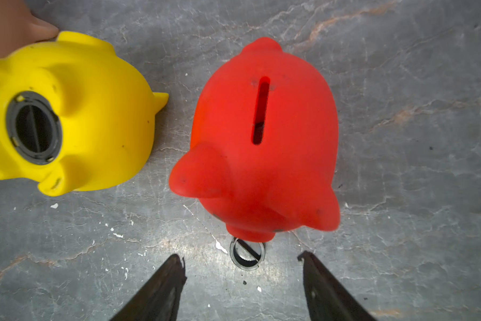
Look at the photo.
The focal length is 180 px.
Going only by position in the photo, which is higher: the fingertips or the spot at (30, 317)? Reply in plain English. The fingertips are higher in the photo.
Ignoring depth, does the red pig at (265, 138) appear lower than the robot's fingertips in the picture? No.
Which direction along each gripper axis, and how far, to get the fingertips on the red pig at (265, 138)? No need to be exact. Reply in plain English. In the gripper's own frame, the offset from the fingertips to the red pig at (265, 138) is 1 cm right, 6 cm up and 2 cm forward.
